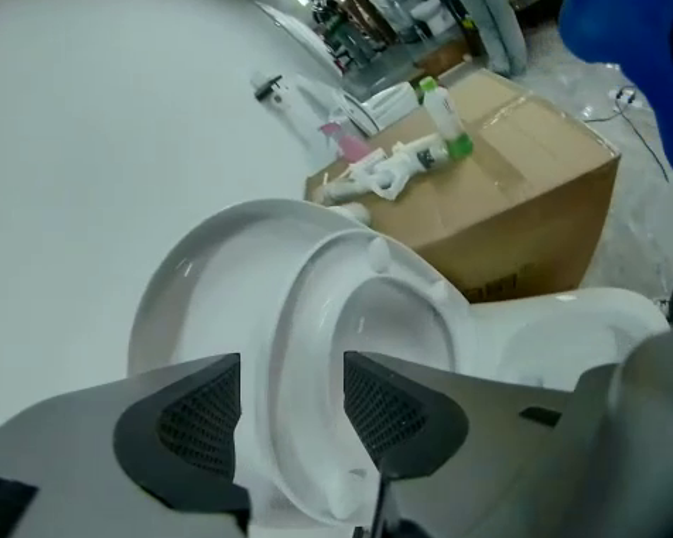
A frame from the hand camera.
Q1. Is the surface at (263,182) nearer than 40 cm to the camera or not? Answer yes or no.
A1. no

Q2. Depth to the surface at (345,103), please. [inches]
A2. 36.8 in

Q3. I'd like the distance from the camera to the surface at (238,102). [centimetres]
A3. 78.1 cm

